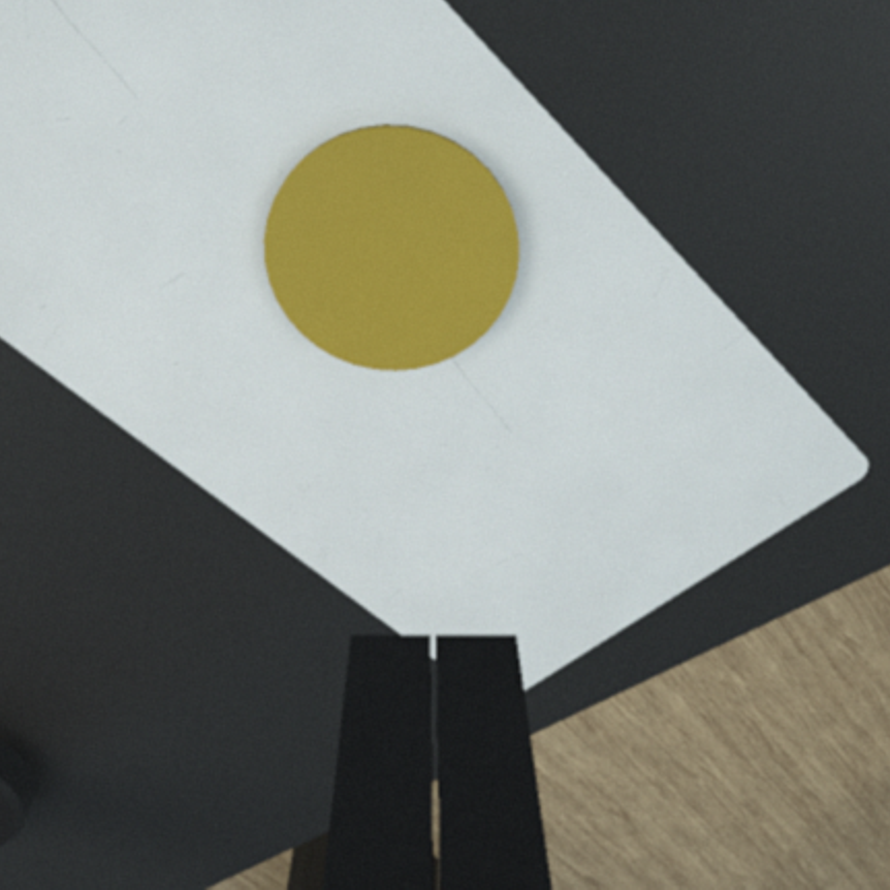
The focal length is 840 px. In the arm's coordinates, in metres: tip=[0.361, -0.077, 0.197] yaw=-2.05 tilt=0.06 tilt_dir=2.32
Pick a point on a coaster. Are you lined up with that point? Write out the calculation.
Coaster: pixel (391, 248)
Spot straight below the gripper: (438, 262)
Offset right in the image: about -0.016 m
Offset up in the image: about 0.005 m
Image right, in the arm's axes = (cos(yaw), sin(yaw)) = (cos(-2.05), sin(-2.05)) = (-0.461, -0.887)
Image up, in the arm's axes = (-sin(yaw), cos(yaw)) = (0.887, -0.461)
Move = offset right * image right + offset up * image up = -0.016 * (-0.461, -0.887) + 0.005 * (0.887, -0.461) = (0.012, 0.012) m
New position = tip + move = (0.361, -0.077) + (0.012, 0.012) = (0.373, -0.065) m
Distance to move = sqrt(0.012^2 + 0.012^2) = 0.017 m
Lined up (within 0.02 m)? 0.017 < 0.02, so yes
